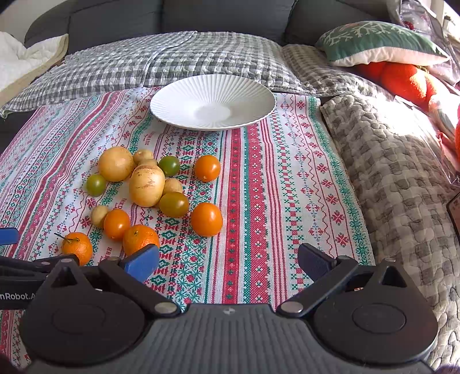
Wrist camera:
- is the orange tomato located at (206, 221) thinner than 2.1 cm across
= no
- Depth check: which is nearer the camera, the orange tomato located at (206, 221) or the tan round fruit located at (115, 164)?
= orange tomato
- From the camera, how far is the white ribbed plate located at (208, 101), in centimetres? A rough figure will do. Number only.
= 38
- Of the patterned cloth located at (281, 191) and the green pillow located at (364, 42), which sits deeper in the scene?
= green pillow
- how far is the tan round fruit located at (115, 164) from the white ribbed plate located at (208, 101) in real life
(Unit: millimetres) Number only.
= 218
